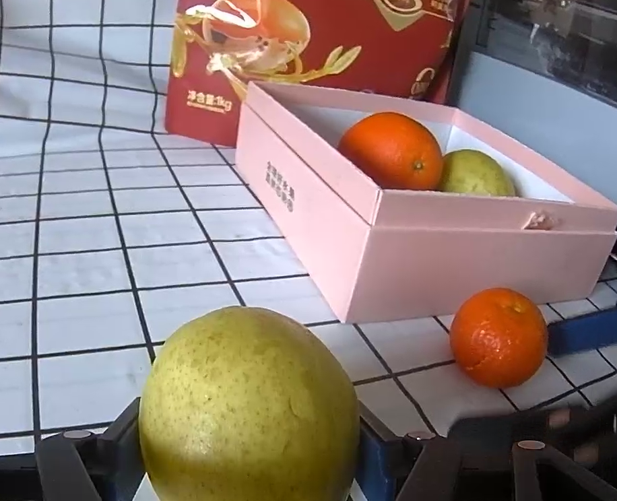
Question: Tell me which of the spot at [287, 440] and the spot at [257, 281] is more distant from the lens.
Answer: the spot at [257, 281]

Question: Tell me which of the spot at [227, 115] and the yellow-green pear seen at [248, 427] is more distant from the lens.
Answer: the spot at [227, 115]

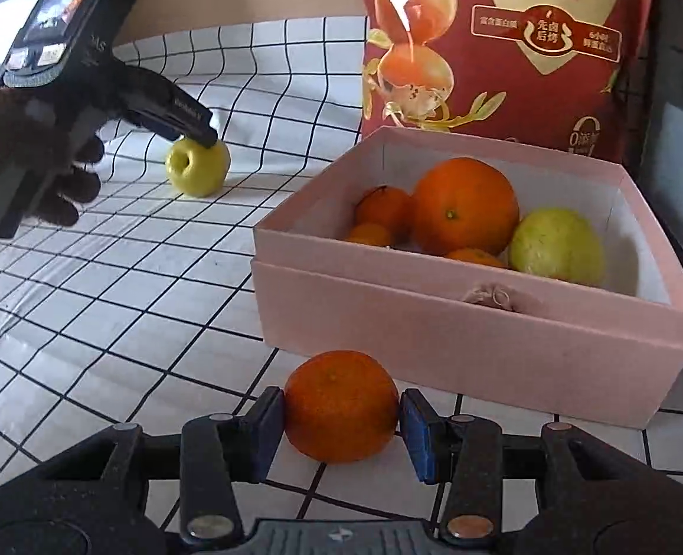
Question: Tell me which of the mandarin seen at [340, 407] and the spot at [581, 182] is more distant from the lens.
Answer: the spot at [581, 182]

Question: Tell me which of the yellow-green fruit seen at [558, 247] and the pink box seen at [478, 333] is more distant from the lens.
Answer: the yellow-green fruit

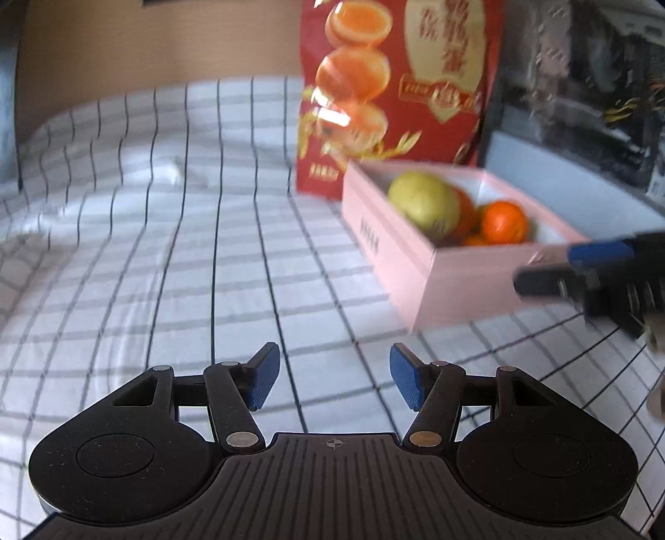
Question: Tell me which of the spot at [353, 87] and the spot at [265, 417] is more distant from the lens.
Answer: the spot at [353, 87]

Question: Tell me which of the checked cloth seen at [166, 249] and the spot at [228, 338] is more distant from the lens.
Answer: the checked cloth seen at [166, 249]

